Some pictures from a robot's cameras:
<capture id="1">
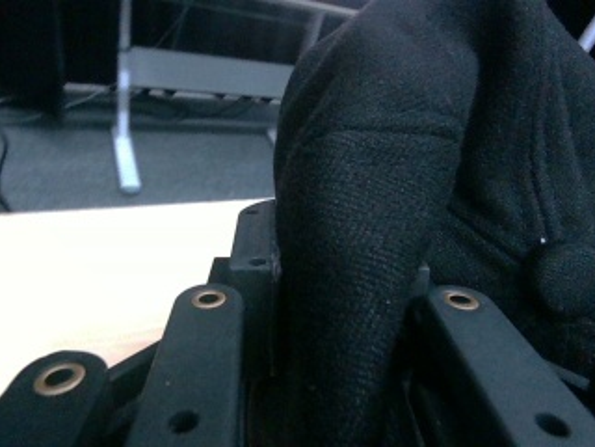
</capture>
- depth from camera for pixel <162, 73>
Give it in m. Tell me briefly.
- It's roughly 1.58 metres from the lens.
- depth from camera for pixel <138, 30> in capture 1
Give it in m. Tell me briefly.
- 1.68 metres from the camera.
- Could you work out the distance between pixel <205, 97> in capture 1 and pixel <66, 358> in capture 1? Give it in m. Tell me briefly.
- Close to 2.31 metres.
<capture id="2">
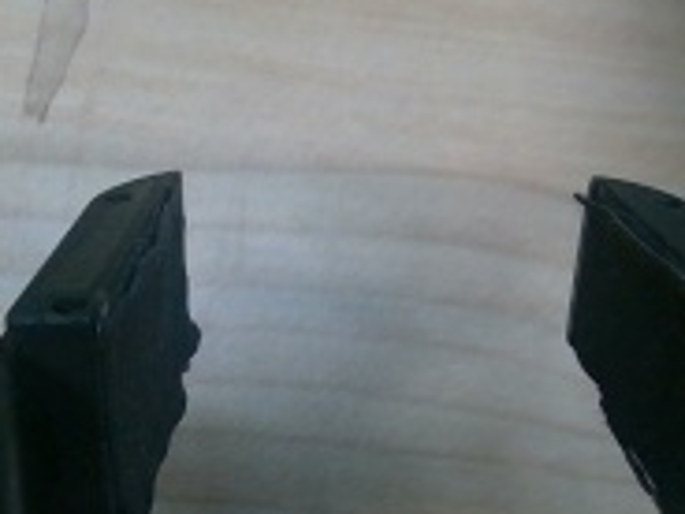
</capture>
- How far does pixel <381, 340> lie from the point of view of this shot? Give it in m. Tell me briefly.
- Approximately 0.14 metres.
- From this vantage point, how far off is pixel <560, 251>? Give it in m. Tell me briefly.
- Close to 0.15 metres.
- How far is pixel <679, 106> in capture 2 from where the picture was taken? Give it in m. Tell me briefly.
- Depth: 0.17 metres.
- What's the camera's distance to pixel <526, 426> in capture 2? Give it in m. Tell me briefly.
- 0.14 metres or so.
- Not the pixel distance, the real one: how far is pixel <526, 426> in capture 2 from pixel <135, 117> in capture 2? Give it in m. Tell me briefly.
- It's about 0.09 metres.
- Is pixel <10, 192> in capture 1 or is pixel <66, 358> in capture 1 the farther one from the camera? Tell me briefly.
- pixel <10, 192> in capture 1
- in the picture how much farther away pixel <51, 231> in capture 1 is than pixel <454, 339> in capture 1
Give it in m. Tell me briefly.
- 0.35 metres more distance.
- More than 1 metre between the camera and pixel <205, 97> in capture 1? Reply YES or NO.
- YES
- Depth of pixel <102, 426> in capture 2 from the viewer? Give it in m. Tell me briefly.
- The depth is 0.07 metres.
